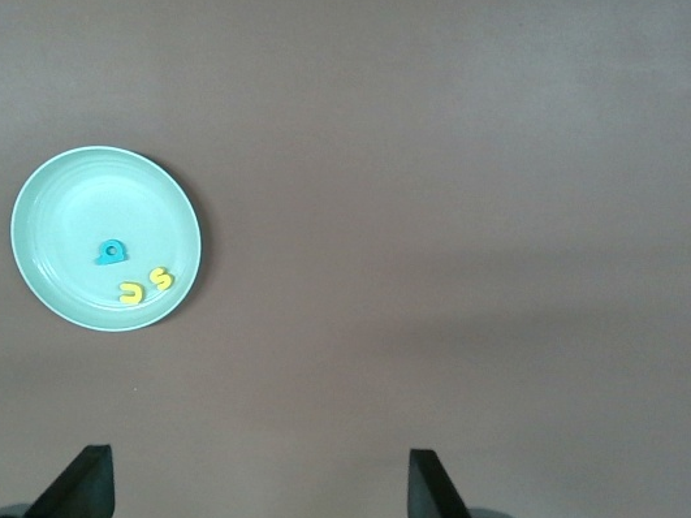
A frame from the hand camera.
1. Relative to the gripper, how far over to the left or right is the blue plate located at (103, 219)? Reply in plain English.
0.197 meters left to line up with the blue plate located at (103, 219).
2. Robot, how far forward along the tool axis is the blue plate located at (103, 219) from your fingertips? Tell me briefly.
0.394 meters from the fingertips.
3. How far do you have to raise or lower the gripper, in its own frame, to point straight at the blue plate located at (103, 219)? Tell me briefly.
Go 0.077 meters up.
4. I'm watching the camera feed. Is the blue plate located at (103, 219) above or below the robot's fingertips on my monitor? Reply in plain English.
The blue plate located at (103, 219) appears above the robot's fingertips in the picture.
